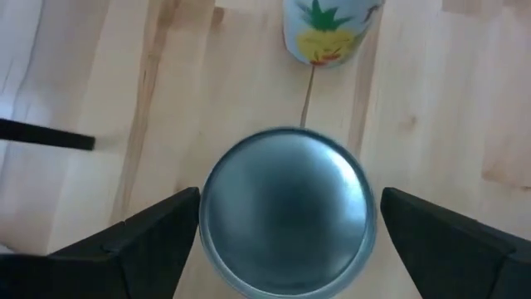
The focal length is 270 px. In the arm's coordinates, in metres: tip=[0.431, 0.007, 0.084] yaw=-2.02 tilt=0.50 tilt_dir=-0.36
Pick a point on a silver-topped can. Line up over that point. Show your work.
Silver-topped can: pixel (286, 224)
Where the gripper would land: (292, 198)
Offset right in the picture ≈ -0.003 m
Offset up in the picture ≈ -0.010 m
Picture right, in the arm's axes = (cos(yaw), sin(yaw)) = (cos(-2.02), sin(-2.02)) = (-0.434, -0.901)
Picture up, in the arm's axes = (-sin(yaw), cos(yaw)) = (0.901, -0.434)
Move = offset right * picture right + offset up * picture up = -0.003 * (-0.434, -0.901) + (-0.010) * (0.901, -0.434) = (-0.008, 0.007) m
Goal = tip + move = (0.431, 0.007) + (-0.008, 0.007) = (0.423, 0.014) m
Distance to move = sqrt((-0.008)^2 + 0.007^2) = 0.011 m
Lined up before moving (within 0.02 m)? 0.011 < 0.02, so yes
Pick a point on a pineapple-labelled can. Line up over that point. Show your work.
Pineapple-labelled can: pixel (325, 29)
Where the gripper would land: (292, 198)
Offset right in the picture ≈ 0.021 m
Offset up in the picture ≈ 0.092 m
Picture right, in the arm's axes = (cos(yaw), sin(yaw)) = (cos(-2.02), sin(-2.02)) = (-0.434, -0.901)
Picture up, in the arm's axes = (-sin(yaw), cos(yaw)) = (0.901, -0.434)
Move = offset right * picture right + offset up * picture up = 0.021 * (-0.434, -0.901) + 0.092 * (0.901, -0.434) = (0.074, -0.059) m
Goal = tip + move = (0.431, 0.007) + (0.074, -0.059) = (0.505, -0.052) m
Distance to move = sqrt(0.074^2 + (-0.059)^2) = 0.095 m
Lined up before moving (within 0.02 m)? 0.095 >= 0.02, so no
